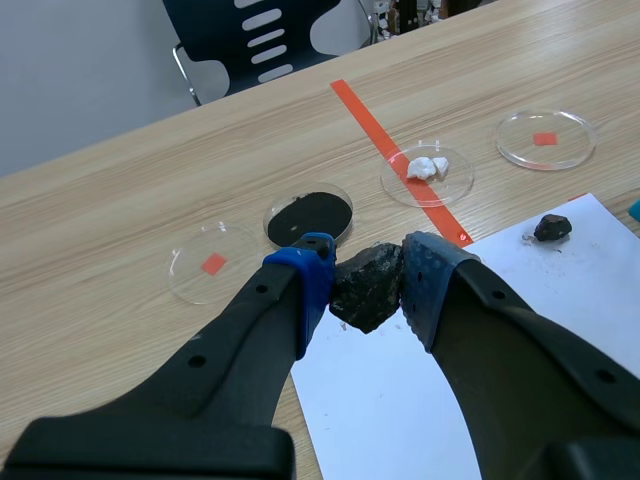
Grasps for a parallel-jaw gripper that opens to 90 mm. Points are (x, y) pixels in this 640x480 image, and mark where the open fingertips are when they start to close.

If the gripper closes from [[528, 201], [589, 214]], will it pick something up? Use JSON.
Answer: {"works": false, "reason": "misses"}

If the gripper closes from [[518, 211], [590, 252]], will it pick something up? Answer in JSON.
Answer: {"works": true}

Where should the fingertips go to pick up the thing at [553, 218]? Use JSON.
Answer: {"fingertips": [[526, 217], [575, 248]]}

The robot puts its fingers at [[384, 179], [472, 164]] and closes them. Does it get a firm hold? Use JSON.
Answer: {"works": true}

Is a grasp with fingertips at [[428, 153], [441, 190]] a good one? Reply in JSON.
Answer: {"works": true}

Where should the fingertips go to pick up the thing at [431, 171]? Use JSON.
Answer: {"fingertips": [[389, 179], [466, 162]]}

